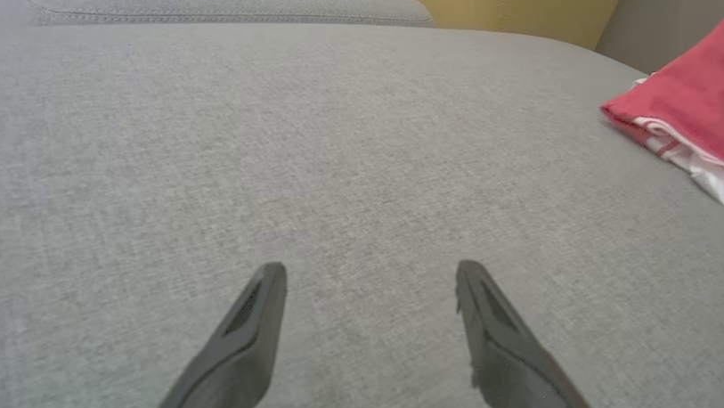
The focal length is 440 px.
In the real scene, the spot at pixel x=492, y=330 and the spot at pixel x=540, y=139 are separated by twenty centimetres, point to point.
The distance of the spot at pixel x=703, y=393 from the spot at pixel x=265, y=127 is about twenty centimetres.
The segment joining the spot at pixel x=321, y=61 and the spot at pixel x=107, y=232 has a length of eighteen centimetres.
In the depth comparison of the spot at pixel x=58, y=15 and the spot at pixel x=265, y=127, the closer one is the spot at pixel x=265, y=127.
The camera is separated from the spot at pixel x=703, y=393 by fourteen centimetres.
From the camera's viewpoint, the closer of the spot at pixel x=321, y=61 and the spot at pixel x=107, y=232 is the spot at pixel x=107, y=232.
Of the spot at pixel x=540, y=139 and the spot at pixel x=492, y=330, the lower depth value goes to the spot at pixel x=492, y=330.
